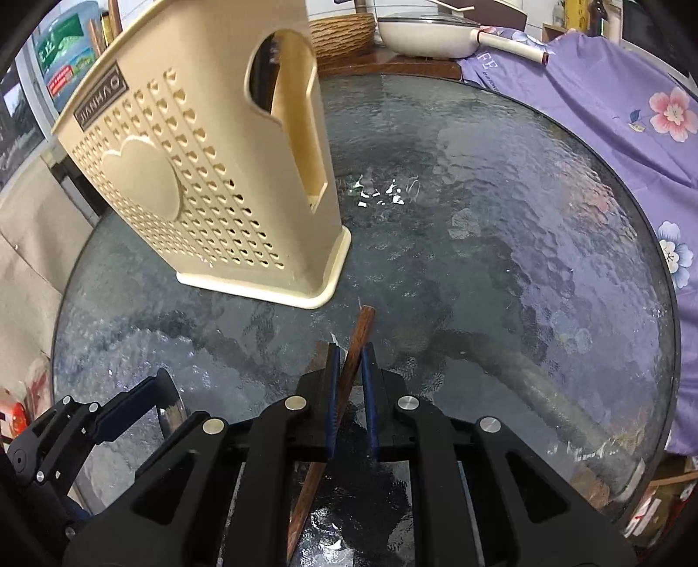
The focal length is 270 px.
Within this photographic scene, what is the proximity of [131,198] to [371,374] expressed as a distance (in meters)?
0.142

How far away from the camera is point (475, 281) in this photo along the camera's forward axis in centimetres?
14.8

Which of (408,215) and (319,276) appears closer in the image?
(319,276)

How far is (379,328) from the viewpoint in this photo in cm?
14.2

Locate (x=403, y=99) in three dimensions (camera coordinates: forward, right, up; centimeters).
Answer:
(32.2, 8.1, 26.6)

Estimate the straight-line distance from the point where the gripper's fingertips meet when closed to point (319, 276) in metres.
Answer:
0.045

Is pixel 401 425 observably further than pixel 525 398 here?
No

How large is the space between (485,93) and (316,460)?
1.682ft

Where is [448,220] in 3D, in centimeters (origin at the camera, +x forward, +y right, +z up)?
(17.7, 7.0, 4.4)

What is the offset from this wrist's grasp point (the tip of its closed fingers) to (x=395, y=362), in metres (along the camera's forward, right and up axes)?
(0.001, 0.023, -0.004)

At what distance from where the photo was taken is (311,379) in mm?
93

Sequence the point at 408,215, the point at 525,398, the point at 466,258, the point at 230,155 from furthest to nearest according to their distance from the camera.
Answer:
1. the point at 408,215
2. the point at 466,258
3. the point at 525,398
4. the point at 230,155

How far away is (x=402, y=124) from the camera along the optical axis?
270 millimetres

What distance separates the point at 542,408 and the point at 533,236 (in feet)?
0.392

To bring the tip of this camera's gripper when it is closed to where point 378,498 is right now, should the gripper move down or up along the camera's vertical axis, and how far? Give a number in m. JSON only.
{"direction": "down", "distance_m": 0.063}

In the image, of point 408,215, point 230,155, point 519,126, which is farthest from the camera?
point 519,126

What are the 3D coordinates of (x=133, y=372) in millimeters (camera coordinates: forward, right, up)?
(146, -162, -69)

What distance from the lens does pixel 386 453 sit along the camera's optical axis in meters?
0.064

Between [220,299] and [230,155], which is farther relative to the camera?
[220,299]

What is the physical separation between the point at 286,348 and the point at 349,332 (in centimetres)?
3.6

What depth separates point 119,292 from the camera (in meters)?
0.198

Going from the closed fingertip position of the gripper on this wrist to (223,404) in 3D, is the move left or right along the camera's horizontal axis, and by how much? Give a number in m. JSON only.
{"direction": "left", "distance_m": 0.072}

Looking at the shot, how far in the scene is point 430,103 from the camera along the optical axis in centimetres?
30.6

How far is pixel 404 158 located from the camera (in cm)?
22.8

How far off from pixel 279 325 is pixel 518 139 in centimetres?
31.4

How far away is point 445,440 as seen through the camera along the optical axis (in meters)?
0.060
